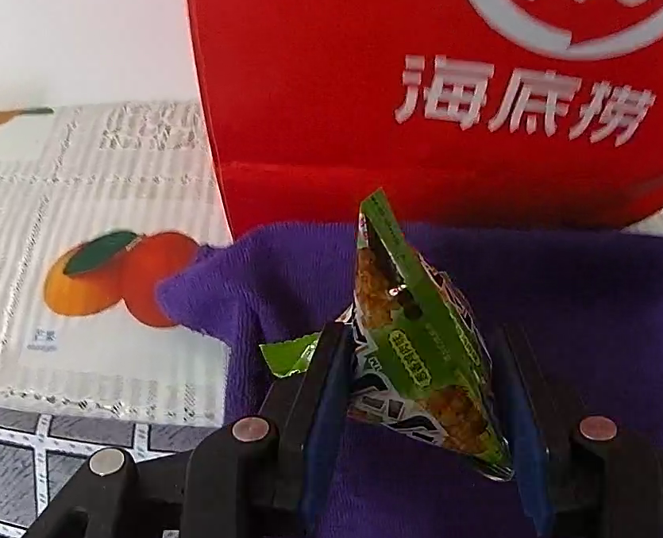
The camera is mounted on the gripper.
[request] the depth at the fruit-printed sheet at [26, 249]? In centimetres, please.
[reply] 21.2 cm
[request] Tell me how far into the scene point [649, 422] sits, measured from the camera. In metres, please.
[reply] 0.172 m
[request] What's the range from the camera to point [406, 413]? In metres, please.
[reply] 0.105 m
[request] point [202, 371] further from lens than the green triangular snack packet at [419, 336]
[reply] yes
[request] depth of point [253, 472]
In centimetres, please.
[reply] 7.4 cm
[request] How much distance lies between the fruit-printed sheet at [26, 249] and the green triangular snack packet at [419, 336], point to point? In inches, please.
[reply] 8.2 in
